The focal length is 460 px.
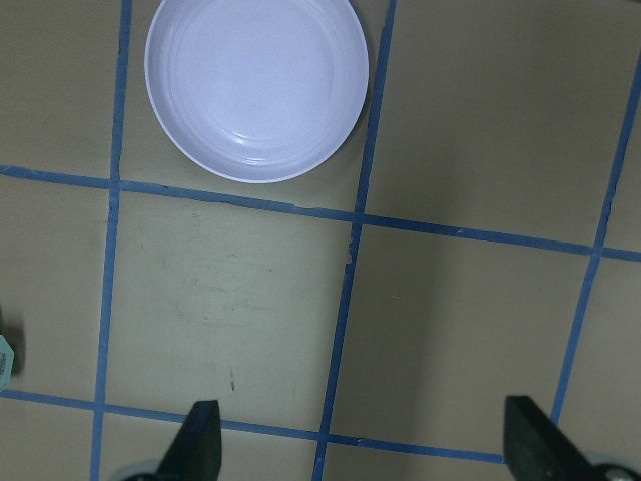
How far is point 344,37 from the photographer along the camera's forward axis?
42.2cm

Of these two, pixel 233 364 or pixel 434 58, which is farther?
pixel 233 364

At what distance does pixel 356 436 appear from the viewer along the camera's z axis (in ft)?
1.65

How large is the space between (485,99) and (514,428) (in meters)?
0.38

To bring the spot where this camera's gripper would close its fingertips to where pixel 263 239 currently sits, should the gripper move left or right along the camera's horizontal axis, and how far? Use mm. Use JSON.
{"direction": "left", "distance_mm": 72}

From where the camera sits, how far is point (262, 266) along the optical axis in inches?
18.66

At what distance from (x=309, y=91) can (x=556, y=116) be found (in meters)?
0.24

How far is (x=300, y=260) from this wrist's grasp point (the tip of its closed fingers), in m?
0.32

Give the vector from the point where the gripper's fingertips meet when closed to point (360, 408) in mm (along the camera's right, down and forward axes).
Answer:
(27, 120, 338)

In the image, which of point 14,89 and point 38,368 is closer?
point 14,89

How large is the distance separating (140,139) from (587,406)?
21.28 inches

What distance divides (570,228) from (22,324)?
57.2 centimetres

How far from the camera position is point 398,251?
0.47m

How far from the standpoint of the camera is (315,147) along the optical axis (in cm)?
44.1

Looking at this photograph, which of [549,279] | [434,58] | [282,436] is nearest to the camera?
[434,58]

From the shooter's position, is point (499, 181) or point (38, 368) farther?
point (38, 368)

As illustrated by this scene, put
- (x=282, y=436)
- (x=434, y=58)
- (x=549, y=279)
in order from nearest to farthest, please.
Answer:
(x=434, y=58)
(x=549, y=279)
(x=282, y=436)

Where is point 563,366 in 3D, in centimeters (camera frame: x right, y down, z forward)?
(25.4, 13.1, 49.0)

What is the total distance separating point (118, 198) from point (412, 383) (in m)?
0.36

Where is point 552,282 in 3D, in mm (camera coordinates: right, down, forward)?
(234, 41, 474)

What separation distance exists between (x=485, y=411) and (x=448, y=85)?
34.0cm

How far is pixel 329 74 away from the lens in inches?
17.16

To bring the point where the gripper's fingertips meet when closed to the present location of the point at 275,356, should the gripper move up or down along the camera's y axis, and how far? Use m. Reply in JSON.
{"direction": "down", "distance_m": 0.063}

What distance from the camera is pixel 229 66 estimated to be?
1.432 feet

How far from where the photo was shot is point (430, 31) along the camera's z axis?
17.15 inches

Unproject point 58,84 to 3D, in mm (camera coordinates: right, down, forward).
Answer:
(-255, -152, 447)

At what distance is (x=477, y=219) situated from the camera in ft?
1.52
